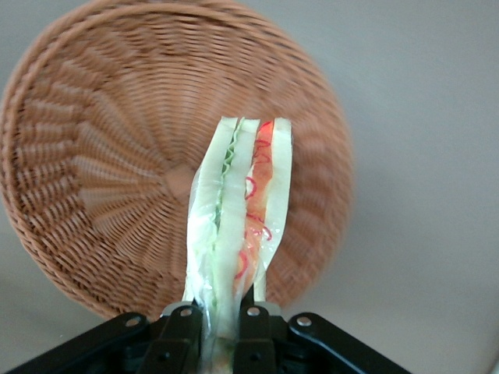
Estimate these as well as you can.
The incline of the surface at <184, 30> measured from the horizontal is 60 deg.
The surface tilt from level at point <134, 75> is 11 deg.
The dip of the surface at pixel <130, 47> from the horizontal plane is 59 deg.
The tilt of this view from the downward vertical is 14 deg.
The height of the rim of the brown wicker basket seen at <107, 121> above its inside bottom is 0.046m.
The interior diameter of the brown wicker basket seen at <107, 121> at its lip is 0.268m.
